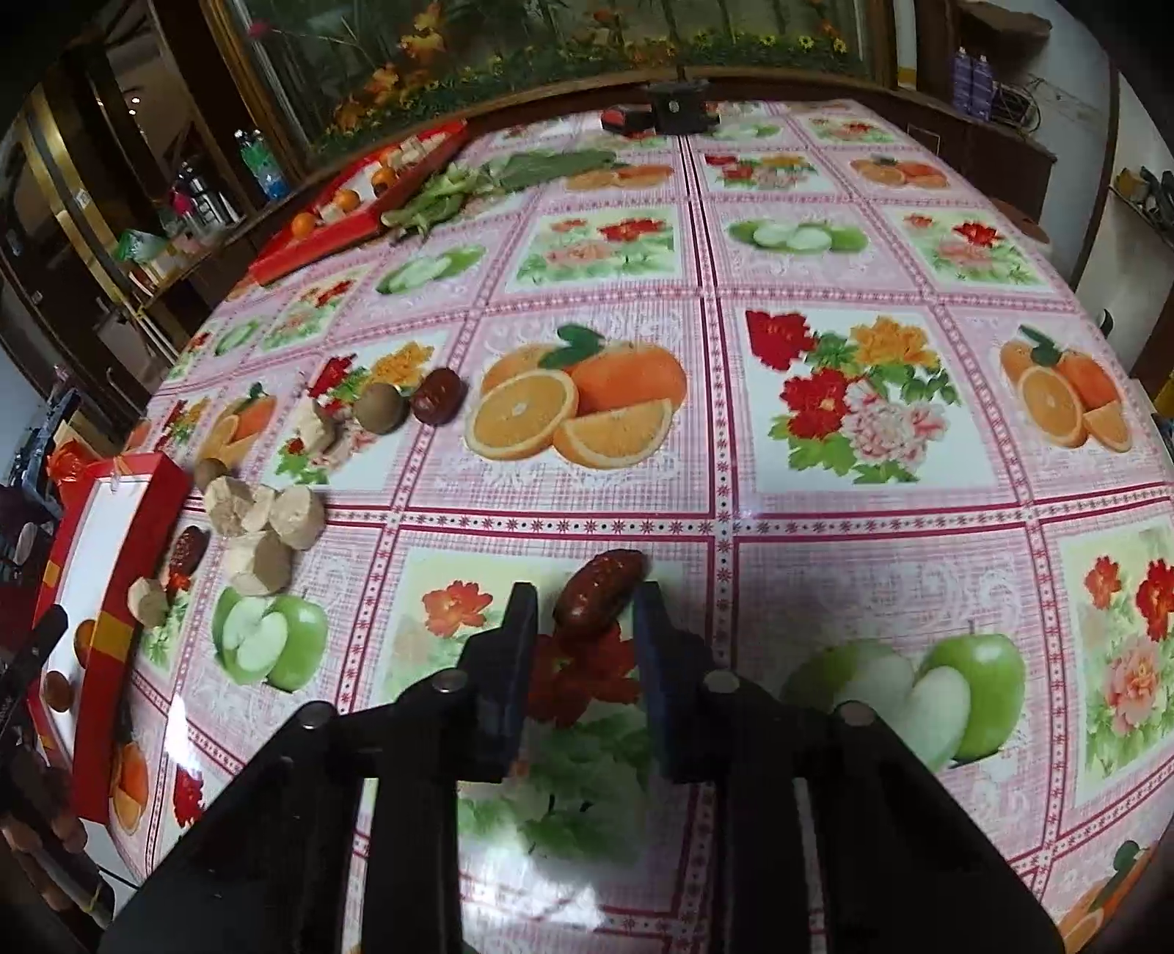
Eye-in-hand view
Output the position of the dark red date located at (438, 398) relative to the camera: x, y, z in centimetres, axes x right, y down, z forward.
(-6.0, -3.6, 18.1)

